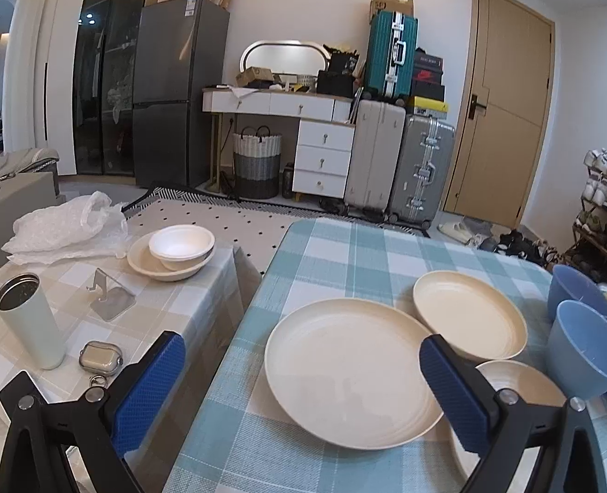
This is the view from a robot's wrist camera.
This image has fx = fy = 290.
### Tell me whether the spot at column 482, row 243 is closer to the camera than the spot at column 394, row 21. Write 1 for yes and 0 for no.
0

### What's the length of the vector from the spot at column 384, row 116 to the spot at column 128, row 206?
2.24 m

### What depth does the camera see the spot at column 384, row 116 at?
1.96 m

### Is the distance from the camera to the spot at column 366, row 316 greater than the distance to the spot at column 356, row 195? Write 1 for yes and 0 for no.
0

